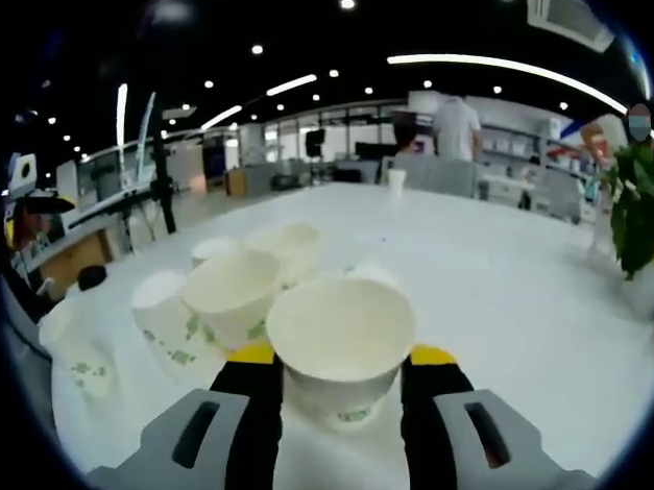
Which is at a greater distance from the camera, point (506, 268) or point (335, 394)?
point (506, 268)
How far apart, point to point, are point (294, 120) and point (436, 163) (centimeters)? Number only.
534.8
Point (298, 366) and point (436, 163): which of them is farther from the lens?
point (436, 163)
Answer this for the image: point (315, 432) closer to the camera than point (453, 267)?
Yes.
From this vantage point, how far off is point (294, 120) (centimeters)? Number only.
524.2
